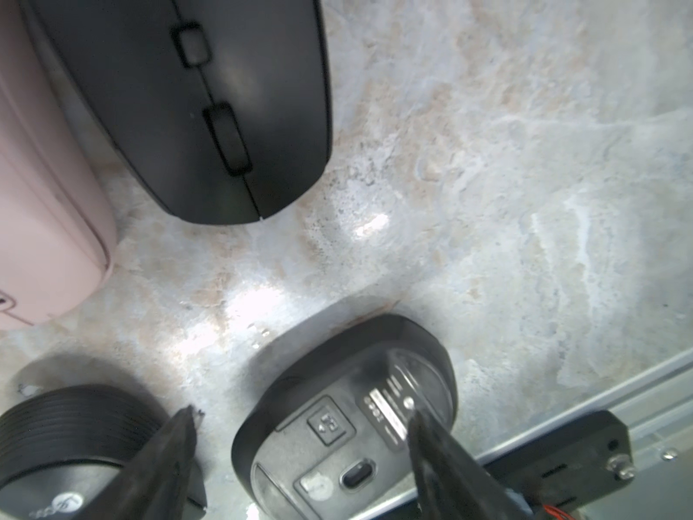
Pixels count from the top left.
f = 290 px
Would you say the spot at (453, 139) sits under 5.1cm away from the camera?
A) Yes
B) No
B) No
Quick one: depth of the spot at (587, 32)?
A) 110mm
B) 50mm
A) 110mm
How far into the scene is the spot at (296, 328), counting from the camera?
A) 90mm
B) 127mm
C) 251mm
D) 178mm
B) 127mm
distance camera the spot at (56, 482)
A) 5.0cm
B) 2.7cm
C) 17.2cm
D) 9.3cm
D) 9.3cm
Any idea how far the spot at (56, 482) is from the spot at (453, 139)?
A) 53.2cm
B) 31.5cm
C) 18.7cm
C) 18.7cm
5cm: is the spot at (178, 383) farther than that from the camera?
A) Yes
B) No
A) Yes
